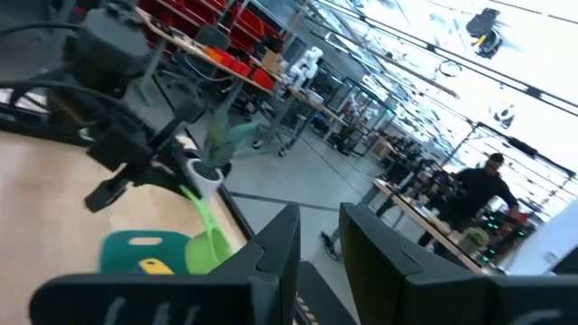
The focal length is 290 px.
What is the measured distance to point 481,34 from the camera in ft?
12.342

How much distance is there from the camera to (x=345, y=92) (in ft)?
19.143

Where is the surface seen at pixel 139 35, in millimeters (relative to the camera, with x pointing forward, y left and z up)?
(338, 177, 150)

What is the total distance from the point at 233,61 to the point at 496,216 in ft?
10.297

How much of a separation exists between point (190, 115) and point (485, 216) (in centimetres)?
298.9

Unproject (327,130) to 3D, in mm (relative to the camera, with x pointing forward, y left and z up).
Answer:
(6263, -792, 714)

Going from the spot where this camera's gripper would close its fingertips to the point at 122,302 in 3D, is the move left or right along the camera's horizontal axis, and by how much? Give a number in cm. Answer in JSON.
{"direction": "left", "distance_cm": 3.1}

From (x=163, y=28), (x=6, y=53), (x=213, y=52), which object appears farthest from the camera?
(x=213, y=52)

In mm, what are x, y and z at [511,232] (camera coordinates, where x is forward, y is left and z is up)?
(2574, -1973, -613)

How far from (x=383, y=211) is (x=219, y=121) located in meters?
2.511

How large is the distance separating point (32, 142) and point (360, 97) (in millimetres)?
5738

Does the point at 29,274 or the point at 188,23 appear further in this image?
the point at 188,23

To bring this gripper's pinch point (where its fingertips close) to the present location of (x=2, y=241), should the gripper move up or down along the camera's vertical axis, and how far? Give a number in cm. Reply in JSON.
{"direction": "down", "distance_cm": 8.4}

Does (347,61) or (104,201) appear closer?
(104,201)

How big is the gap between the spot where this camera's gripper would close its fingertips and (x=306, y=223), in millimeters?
3020

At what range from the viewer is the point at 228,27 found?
4.400 m

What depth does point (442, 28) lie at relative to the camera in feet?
14.156

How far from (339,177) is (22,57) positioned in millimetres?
4349

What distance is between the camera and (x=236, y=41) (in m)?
4.555

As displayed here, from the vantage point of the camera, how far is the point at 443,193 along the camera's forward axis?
106.32 inches

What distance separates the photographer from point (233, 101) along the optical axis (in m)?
4.422

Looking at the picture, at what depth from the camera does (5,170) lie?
468mm

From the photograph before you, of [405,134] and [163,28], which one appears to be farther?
[405,134]

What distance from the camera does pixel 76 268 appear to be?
16.00 inches

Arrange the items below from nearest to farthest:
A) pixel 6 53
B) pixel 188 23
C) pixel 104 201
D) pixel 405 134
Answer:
pixel 104 201 → pixel 6 53 → pixel 188 23 → pixel 405 134

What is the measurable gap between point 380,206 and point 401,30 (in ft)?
10.867

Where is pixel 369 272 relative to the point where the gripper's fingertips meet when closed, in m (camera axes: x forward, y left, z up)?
(-0.035, -0.010, -0.009)
